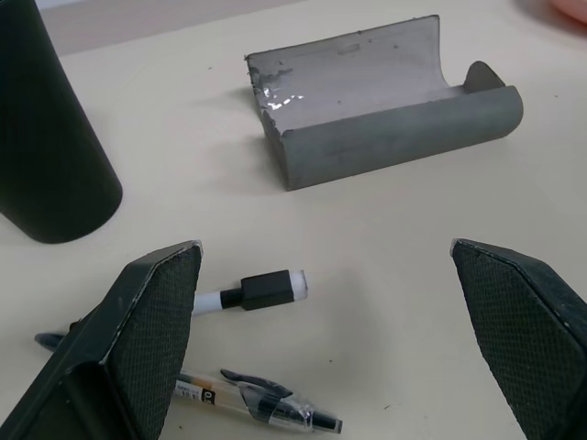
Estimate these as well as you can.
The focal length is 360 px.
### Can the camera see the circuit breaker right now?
No

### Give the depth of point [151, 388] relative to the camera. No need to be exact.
Estimated at 0.07 m.

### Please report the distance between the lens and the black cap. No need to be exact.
Estimated at 0.17 m.

